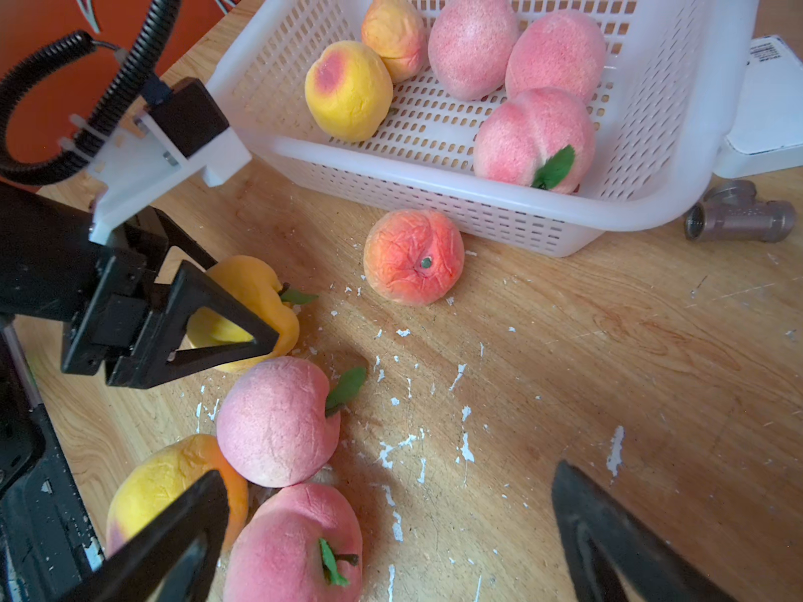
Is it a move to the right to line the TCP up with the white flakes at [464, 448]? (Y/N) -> Y.
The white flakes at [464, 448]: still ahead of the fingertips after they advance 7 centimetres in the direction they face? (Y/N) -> Y.
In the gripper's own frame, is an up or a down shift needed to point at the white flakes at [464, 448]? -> Down.
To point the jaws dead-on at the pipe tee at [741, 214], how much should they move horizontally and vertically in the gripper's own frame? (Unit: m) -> Right 0.227 metres and up 0.033 metres.
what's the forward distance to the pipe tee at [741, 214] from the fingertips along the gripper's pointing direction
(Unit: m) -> 0.157 metres.
